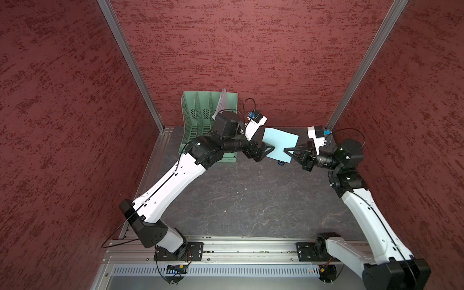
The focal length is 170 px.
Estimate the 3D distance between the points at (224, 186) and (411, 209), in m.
0.795
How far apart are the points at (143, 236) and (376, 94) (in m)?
1.098
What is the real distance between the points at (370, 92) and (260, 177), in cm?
71.6
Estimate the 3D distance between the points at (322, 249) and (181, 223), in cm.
61.4
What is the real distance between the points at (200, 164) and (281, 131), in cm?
31.0
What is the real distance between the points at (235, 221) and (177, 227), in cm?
27.1
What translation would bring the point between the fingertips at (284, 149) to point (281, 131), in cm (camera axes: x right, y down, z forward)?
-1.7, -6.4, -2.3
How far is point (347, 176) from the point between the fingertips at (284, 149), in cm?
20.9
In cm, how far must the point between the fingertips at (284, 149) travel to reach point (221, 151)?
25.8
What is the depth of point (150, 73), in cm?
96.0
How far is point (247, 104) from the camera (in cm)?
112.0
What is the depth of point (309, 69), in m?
0.939
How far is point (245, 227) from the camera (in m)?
0.820
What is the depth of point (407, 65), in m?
0.699
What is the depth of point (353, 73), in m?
0.956
